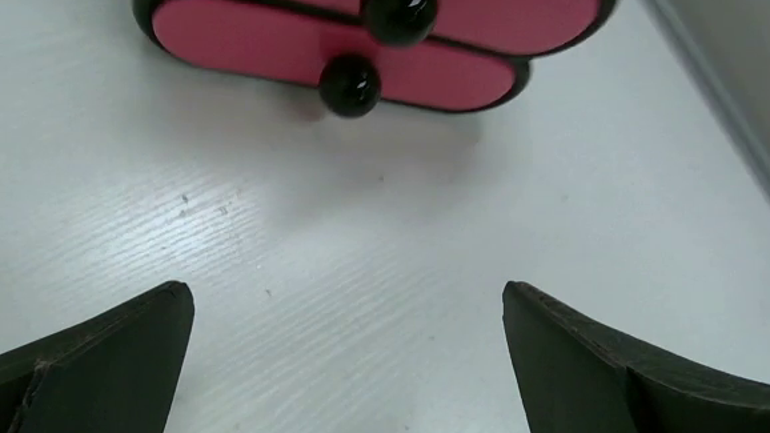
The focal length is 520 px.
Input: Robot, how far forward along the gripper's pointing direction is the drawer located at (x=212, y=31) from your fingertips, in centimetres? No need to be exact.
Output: 13 centimetres
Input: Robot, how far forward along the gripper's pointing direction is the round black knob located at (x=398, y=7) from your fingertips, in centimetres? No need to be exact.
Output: 10 centimetres
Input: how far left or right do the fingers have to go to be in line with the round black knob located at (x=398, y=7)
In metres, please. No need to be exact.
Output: right: 0.02 metres
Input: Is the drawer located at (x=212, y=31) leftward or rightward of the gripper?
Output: left
